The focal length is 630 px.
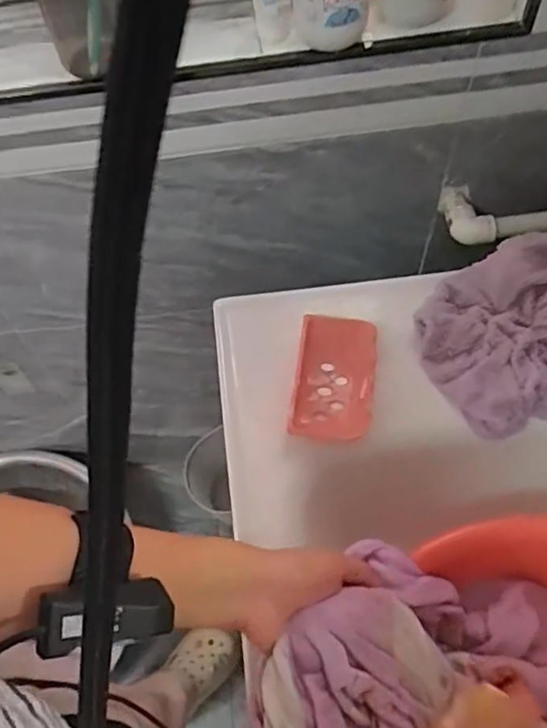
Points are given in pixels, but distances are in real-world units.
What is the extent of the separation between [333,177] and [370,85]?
0.442 feet

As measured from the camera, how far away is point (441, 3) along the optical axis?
61.6 cm

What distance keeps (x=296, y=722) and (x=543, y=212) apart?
2.161ft

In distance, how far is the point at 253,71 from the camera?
2.098ft

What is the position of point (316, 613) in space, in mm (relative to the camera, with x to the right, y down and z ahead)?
(31, 179, 464)

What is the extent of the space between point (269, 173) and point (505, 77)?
0.911 ft

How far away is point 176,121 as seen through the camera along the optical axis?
0.674 m

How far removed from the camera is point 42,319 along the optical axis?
3.187ft

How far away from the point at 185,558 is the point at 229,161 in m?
0.476

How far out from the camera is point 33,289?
89.3 cm

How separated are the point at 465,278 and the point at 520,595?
301 mm

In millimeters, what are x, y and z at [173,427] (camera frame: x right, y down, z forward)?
(-213, 134, 1341)

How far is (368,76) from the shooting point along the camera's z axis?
65.7cm

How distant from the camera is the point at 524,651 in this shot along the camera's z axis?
0.530 meters

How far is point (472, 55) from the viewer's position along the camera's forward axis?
64.4cm

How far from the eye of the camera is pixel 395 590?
520 millimetres

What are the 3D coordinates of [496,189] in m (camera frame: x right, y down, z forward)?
(0.287, -0.225, 0.816)

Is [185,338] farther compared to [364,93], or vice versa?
[185,338]

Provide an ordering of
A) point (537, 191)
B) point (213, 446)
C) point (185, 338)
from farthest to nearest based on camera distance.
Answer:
point (213, 446) → point (185, 338) → point (537, 191)

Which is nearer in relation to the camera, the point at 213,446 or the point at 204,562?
the point at 204,562

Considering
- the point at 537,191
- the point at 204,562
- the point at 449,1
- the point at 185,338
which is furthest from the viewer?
the point at 185,338

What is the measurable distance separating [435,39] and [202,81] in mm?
241

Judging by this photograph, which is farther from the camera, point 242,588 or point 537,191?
point 537,191
